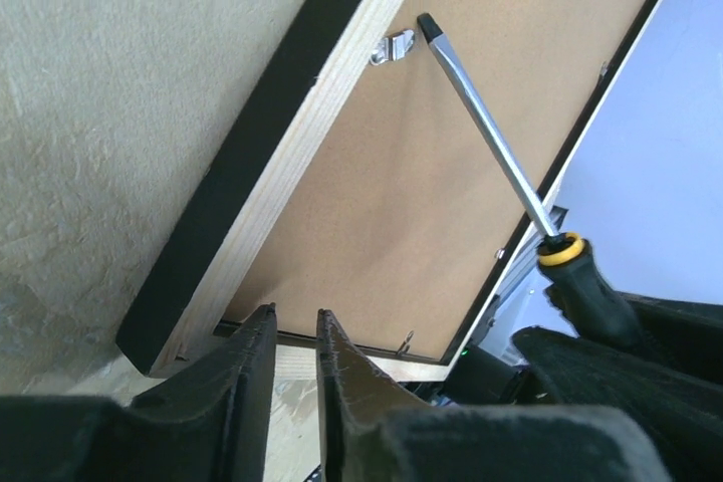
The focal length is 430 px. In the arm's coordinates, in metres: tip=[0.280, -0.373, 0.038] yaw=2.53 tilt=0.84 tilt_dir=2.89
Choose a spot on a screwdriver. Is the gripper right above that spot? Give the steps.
Screwdriver: pixel (597, 310)
Spot straight below the gripper: (268, 296)
Offset right in the image ≈ 0.090 m
Offset up in the image ≈ -0.008 m
Image right, in the arm's axes = (cos(yaw), sin(yaw)) = (cos(2.53), sin(2.53)) = (-0.819, 0.574)
Image up, in the arm's axes = (-sin(yaw), cos(yaw)) = (-0.574, -0.819)
Move = offset right · image right + offset up · image up = 0.090 · (-0.819, 0.574) + (-0.008) · (-0.574, -0.819) = (-0.069, 0.058) m
Target = tip + move = (0.280, -0.373) + (-0.069, 0.058) = (0.211, -0.315) m
Length of the move = √((-0.069)² + 0.058²) = 0.090 m
Lined up (within 0.02 m)? 0.090 ≥ 0.02, so no
